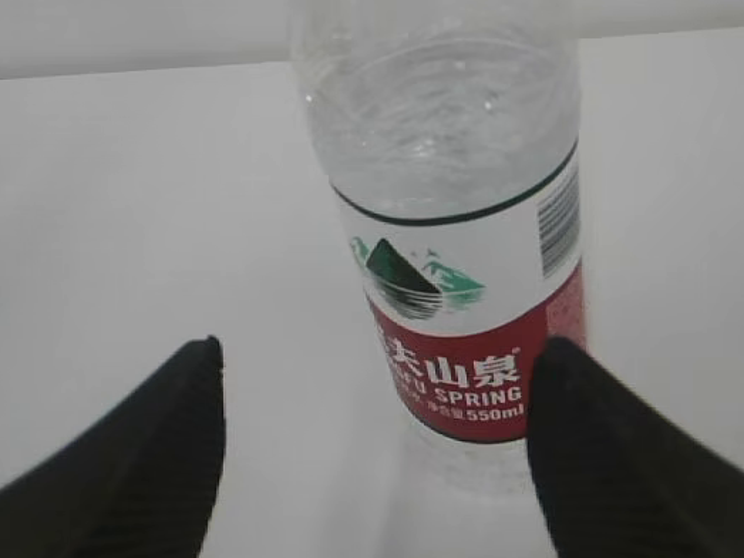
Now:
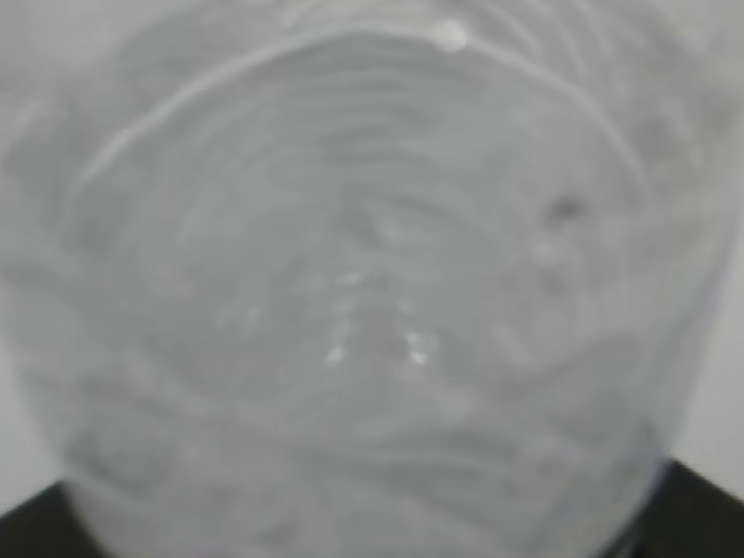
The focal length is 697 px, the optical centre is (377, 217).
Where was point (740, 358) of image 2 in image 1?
[696, 202]
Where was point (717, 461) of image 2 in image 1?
[675, 260]
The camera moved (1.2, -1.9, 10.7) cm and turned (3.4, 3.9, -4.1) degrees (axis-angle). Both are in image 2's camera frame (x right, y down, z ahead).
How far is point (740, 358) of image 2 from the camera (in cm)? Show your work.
Match in image 1: (696, 202)
Lens distortion: small
Without the rotation = (696, 202) rotated by (-3.4, -3.9, 4.1) degrees = (639, 264)
Shift in x = 639 - 740 = -101 px
Pixels from centre = 639 - 377 = 262 px
Depth = (focal length × move right - pixels from centre × move ahead) / shift = (697 × 1.2 - 262 × 10.7) / (-101) = (836.4 - 2803.4) / (-101) = -1967 / (-101) = 19.5 cm
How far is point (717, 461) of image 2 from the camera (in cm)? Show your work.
Match in image 1: (675, 260)
Lens distortion: small
Without the rotation = (675, 260) rotated by (-3.4, -3.9, 4.1) degrees = (617, 319)
Shift in y = 319 - 461 = -142 px
Pixels from centre = 319 - 217 = 102 px
Depth = (focal length × move down - pixels from centre × move ahead) / shift = (697 × (-1.9) - 102 × 10.7) / (-142) = (-1324.3 - 1091.4) / (-142) = -2415.7 / (-142) = 17.0 cm
